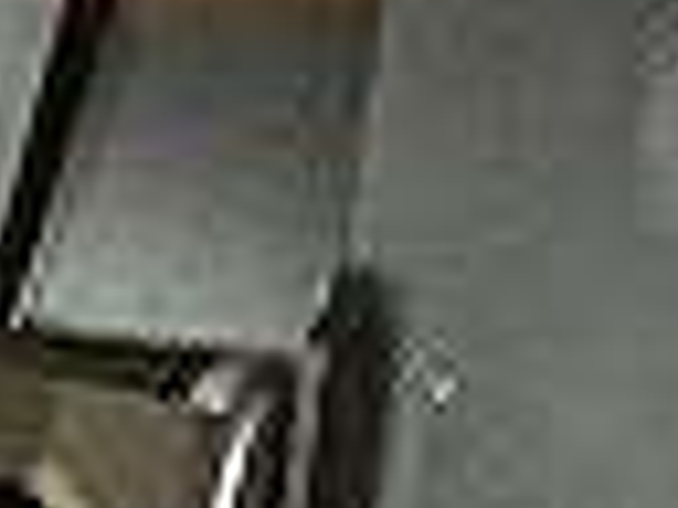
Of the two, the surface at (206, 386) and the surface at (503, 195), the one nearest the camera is the surface at (206, 386).
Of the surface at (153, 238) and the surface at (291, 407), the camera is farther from the surface at (153, 238).
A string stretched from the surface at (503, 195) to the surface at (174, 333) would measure 17.6 cm.
